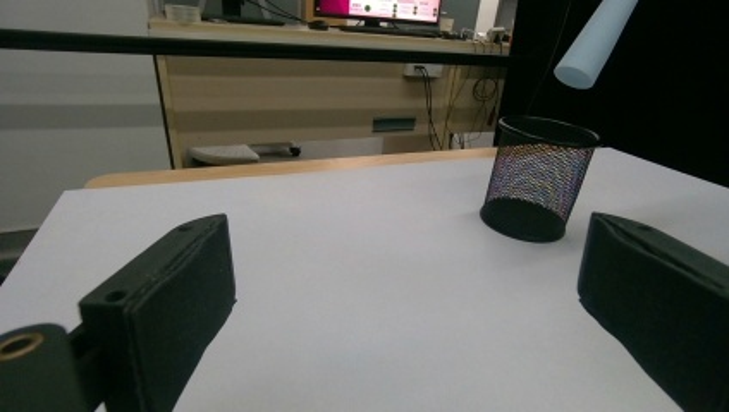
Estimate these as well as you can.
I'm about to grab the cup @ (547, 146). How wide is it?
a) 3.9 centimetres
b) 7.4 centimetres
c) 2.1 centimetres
b)
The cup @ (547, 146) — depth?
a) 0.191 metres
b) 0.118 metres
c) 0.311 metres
c)
